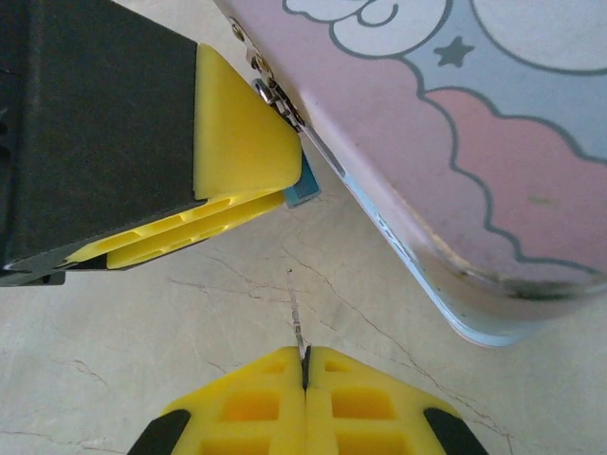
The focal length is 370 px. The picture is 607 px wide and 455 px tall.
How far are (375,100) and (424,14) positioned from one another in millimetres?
18

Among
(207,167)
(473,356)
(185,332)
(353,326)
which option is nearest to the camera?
(207,167)

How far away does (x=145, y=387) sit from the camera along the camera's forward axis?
17.9 centimetres

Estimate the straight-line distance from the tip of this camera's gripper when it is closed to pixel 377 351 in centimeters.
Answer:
5.0

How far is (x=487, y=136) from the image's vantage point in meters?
0.053

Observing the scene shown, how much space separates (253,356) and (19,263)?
10.5 centimetres

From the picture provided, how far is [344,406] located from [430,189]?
0.047 m

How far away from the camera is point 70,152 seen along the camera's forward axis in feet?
0.232

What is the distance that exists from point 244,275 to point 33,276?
99mm

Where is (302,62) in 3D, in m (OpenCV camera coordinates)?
(0.001, -0.032, 0.071)

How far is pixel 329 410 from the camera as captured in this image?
0.064 meters

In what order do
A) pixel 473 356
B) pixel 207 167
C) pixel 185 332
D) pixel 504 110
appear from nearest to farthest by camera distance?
pixel 504 110 → pixel 207 167 → pixel 473 356 → pixel 185 332

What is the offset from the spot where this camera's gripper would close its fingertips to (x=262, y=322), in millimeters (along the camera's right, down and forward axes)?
(-17, 5, 68)

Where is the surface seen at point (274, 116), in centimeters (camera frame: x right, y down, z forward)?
(-0.6, -2.9, 9.6)

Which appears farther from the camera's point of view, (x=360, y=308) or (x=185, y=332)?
(x=185, y=332)

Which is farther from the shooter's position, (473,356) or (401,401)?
(473,356)

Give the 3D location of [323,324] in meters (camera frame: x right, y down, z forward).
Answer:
(0.010, 0.038, 0.147)

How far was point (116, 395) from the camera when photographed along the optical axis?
18.7 centimetres

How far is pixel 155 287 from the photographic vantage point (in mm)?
198

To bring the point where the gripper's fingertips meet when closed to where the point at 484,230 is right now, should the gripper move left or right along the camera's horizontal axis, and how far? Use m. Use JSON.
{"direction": "right", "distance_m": 0.023}

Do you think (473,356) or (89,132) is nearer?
(89,132)

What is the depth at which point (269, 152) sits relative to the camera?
3.68 inches

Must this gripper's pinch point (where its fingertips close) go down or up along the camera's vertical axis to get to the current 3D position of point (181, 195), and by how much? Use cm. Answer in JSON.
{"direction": "up", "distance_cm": 4.2}

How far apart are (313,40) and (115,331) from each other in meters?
0.190

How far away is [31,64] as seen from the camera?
70 mm

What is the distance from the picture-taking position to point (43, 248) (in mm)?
68

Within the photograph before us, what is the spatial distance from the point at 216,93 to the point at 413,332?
0.333ft
